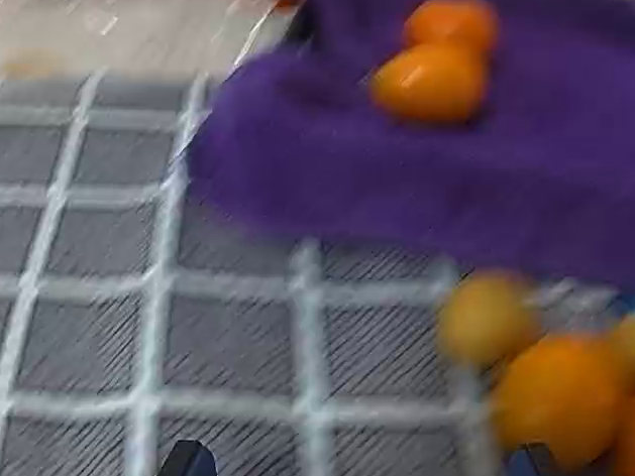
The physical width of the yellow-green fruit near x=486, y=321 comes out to 25 mm.
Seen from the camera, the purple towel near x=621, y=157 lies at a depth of 241 mm.
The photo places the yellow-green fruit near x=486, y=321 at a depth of 155 mm.
